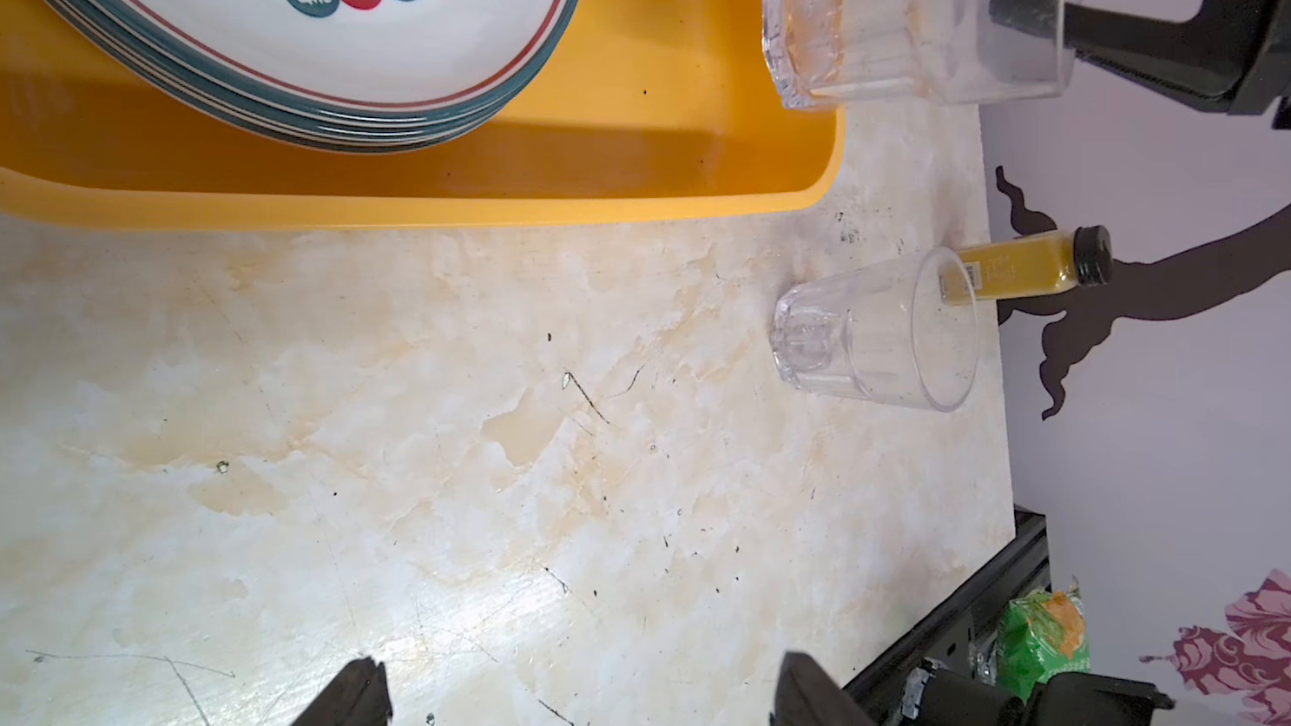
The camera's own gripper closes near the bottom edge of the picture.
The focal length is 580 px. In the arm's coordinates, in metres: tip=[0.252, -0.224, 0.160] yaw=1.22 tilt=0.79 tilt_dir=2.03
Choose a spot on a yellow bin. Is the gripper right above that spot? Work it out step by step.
Yellow bin: pixel (6, 108)
Going straight down, the gripper lands at: (336, 536)
Gap right in the picture ≈ -0.094 m
Gap up in the picture ≈ 0.124 m
Picture right, in the arm's axes = (cos(yaw), sin(yaw)) = (cos(1.22), sin(1.22)) = (0.344, 0.939)
Picture up, in the arm's axes = (-sin(yaw), cos(yaw)) = (-0.939, 0.344)
Move = gap right × picture right + gap up × picture up = -0.094 × (0.344, 0.939) + 0.124 × (-0.939, 0.344) = (-0.149, -0.046) m
New position = tip + move = (0.252, -0.224) + (-0.149, -0.046) = (0.103, -0.270) m
Distance to move = √((-0.149)² + (-0.046)²) = 0.156 m
Lined up (within 0.02 m)? 0.156 ≥ 0.02, so no
